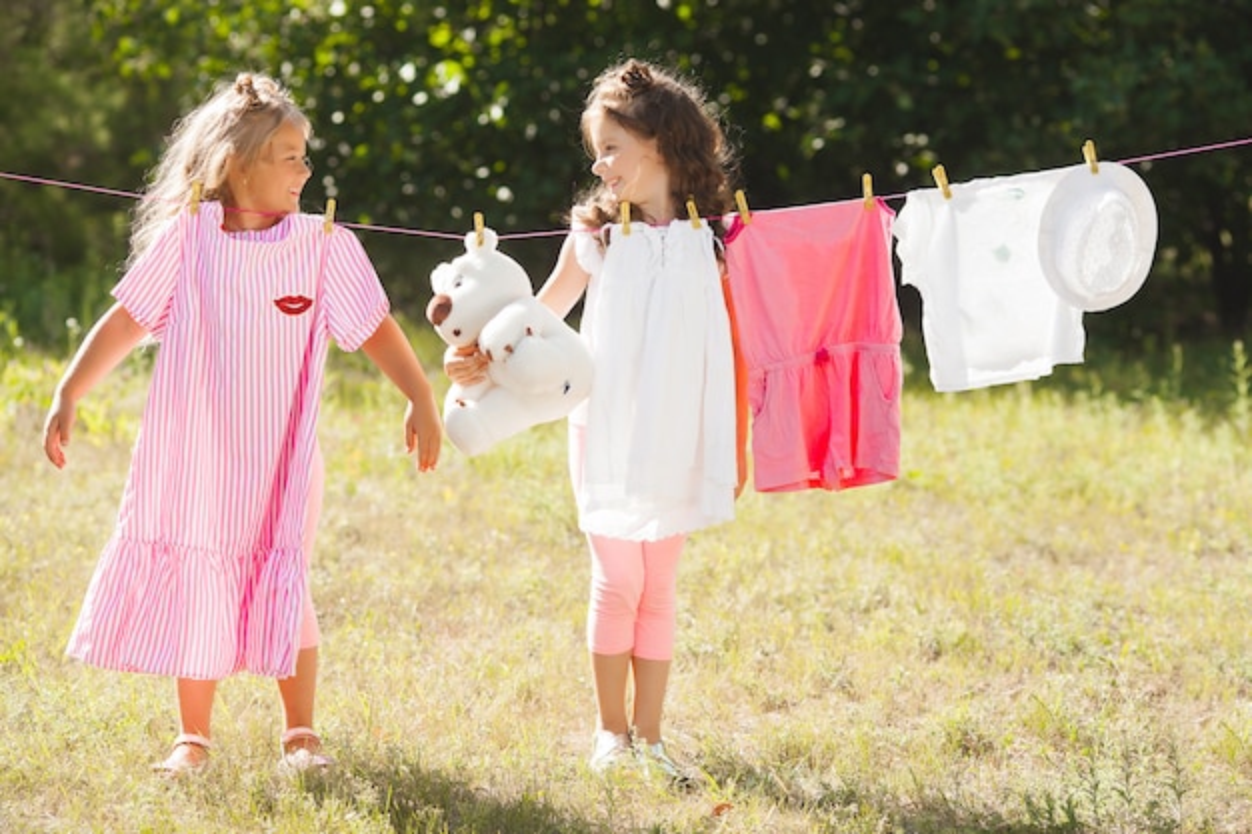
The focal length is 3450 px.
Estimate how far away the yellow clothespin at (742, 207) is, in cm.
769.5
